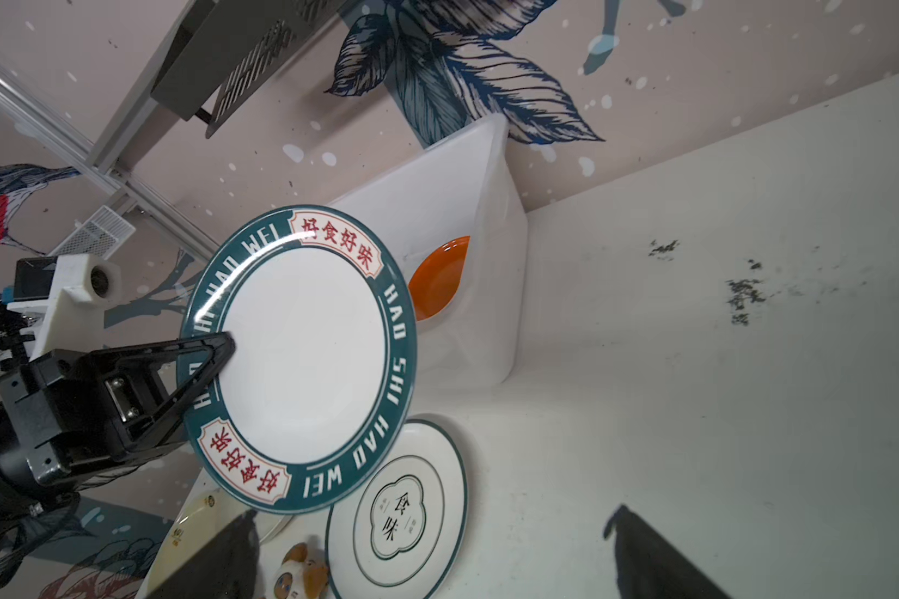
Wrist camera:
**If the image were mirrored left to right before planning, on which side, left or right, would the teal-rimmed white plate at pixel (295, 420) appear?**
Right.

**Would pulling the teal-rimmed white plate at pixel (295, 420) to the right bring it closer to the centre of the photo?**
Yes.

